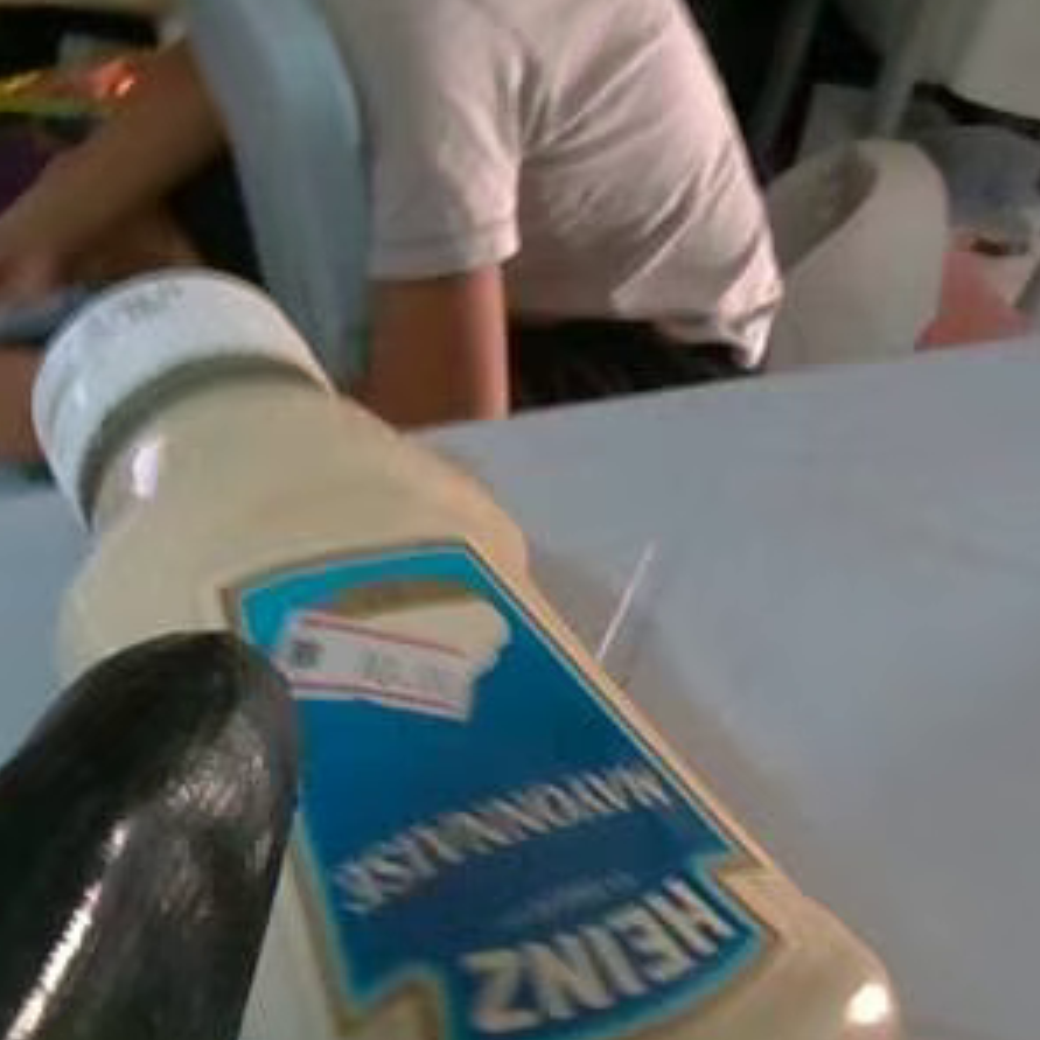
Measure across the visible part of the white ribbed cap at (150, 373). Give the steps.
Actual span: about 3.7 cm
Opposite edges: (36, 431), (278, 311)
Apparent span = sqrt((278 - 36)^2 + (431 - 311)^2) = 270 px
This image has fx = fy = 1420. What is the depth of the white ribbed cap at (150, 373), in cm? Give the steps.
Depth = focal length * actual span / apparent span = 1420 * 3.7 / 270 = 19.5 cm
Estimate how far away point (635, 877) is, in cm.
13.9
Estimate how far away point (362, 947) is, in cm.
12.7
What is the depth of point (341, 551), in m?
0.166
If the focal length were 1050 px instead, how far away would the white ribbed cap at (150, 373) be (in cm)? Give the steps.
Depth = focal length * actual span / apparent span = 1050 * 3.7 / 270 = 14.4 cm
